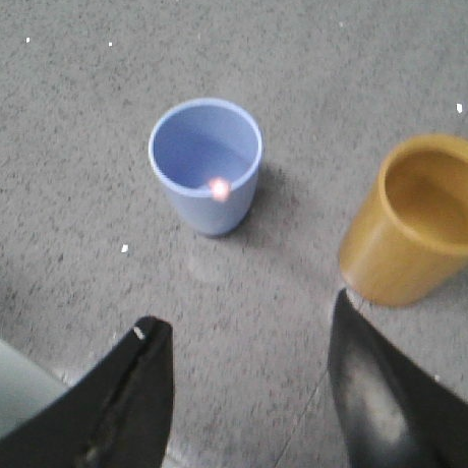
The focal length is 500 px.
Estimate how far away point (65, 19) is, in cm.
53.2
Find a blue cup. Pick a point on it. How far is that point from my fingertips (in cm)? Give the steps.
Where the fingertips would meet: pixel (251, 349), depth: about 11.7 cm
Blue cup: pixel (207, 139), depth: about 38.7 cm
Forward = object depth - fingertip depth = 38.7 - 11.7 = 27.0 cm
Right of the fingertips: about -2.8 cm
Down from the fingertips: about -8.8 cm
Straight-line distance = sqrt(forward^2 + right^2 + down^2) = sqrt(27.0^2 + (-2.8)^2 + (-8.8)^2) = 28.5 cm
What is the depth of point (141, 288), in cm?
40.9
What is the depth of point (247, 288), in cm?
40.9
